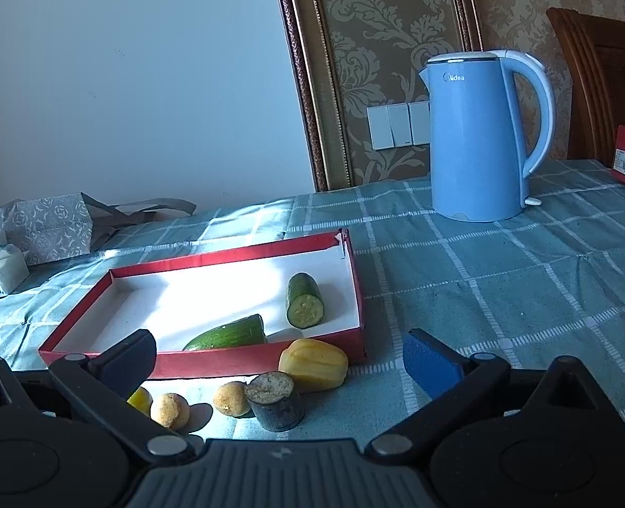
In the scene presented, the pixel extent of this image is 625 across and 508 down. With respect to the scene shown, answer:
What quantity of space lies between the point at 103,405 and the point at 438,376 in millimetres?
90

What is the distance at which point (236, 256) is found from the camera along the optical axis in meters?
0.462

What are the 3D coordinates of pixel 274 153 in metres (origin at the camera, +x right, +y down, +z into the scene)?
(-0.084, -0.225, 0.838)

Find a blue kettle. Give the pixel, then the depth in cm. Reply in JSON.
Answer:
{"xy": [473, 140], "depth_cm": 47.1}

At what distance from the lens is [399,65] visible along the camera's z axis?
0.707m

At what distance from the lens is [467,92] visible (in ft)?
1.470

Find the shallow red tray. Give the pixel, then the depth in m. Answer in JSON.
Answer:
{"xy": [202, 364], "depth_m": 0.293}

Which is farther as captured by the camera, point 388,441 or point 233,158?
point 233,158

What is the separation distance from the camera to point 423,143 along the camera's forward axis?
765 millimetres

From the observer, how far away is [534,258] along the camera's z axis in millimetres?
389

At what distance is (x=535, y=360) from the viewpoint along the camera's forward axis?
25.6cm

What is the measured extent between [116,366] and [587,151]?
37.91 inches

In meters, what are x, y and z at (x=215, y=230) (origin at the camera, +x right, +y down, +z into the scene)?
(-0.166, -0.039, 0.643)

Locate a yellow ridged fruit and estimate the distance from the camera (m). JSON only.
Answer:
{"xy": [315, 364], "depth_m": 0.261}

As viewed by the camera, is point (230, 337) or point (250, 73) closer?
point (230, 337)

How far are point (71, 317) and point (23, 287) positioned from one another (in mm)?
308

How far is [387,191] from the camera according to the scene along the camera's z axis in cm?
66.5

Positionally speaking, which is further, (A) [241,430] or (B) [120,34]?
(B) [120,34]

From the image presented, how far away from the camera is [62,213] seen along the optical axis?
1.989 ft

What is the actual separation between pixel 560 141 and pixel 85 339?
1056 millimetres
